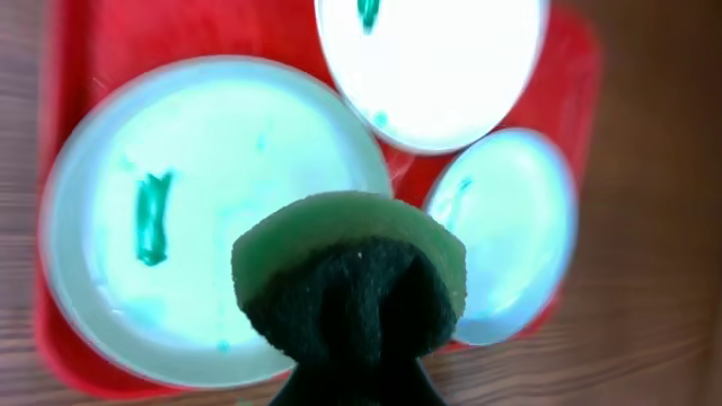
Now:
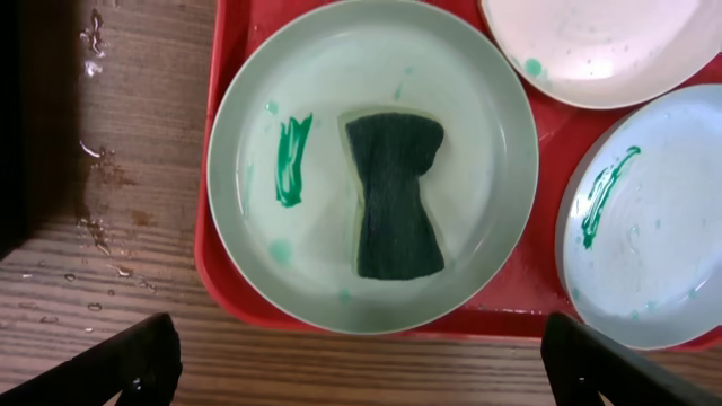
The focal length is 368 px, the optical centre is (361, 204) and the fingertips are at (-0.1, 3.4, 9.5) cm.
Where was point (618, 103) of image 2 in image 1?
[449, 145]
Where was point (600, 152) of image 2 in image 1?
[439, 188]
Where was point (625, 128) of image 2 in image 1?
[456, 167]
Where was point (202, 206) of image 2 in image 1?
[44, 282]
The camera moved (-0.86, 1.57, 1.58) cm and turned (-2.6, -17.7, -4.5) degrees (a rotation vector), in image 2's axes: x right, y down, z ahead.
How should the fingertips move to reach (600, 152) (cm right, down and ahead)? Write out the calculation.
In image 1: (439, 188)
Lens distortion: small
With the camera's turn undone = (439, 188) rotated by (2.6, 17.7, 4.5) degrees = (573, 180)
Parallax in y = 180 - 152 = 28 px
Pixels from centre = 180 - 204 = -24 px
Depth = (focal length · move down - pixels from centre · move ahead) / parallax = (368 · 1.57 - (-24) · 1.58) / 28 = (577.76 - (-37.92)) / 28 = 615.68 / 28 = 22.0 cm
Right of the camera ≈ 14.5 cm
Down from the camera ≈ -3.1 cm
From the fingertips = (right, down, depth) - fingertips = (14.5, -3.1, 22.0) - (-0.1, 3.4, 9.5) = (14.6, -6.5, 12.5) cm
Between the fingers? no
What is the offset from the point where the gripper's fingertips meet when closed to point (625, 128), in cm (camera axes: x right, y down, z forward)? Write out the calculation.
In image 1: (456, 167)
Lens distortion: small
With the camera's turn undone = (456, 167) rotated by (2.6, 17.7, 4.5) degrees = (597, 157)
Parallax in y = 157 - 128 = 29 px
Pixels from centre = 157 - 204 = -47 px
Depth = (focal length · move down - pixels from centre · move ahead) / parallax = (368 · 1.57 - (-47) · 1.58) / 29 = (577.76 - (-74.26)) / 29 = 652.02 / 29 = 22.5 cm
Right of the camera ≈ 16.4 cm
Down from the camera ≈ -4.7 cm
From the fingertips = (right, down, depth) - fingertips = (16.4, -4.7, 22.5) - (-0.1, 3.4, 9.5) = (16.5, -8.1, 13.0) cm
Between the fingers? no
